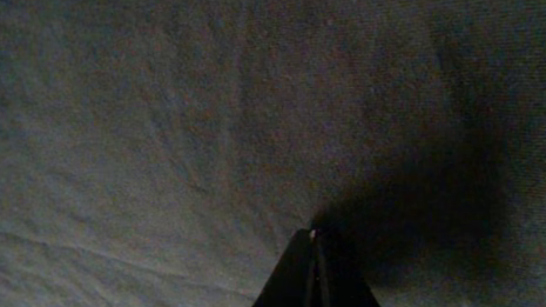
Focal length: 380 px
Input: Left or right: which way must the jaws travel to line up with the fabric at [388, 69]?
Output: right
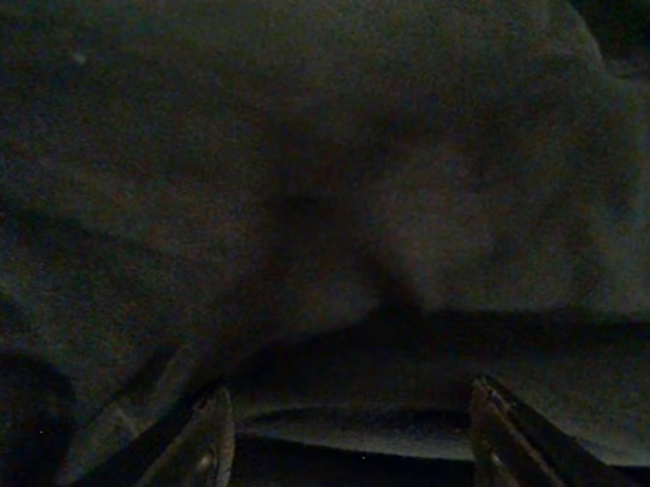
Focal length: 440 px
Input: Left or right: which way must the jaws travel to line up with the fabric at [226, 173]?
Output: left
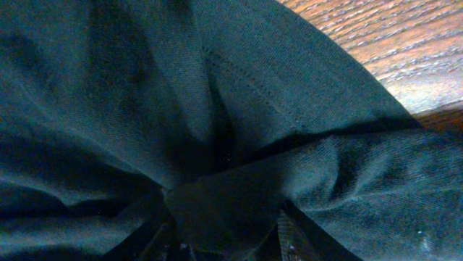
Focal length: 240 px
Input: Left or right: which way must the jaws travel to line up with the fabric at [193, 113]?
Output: left
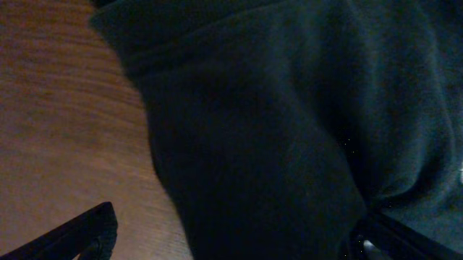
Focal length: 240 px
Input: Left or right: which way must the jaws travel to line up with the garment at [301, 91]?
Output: right
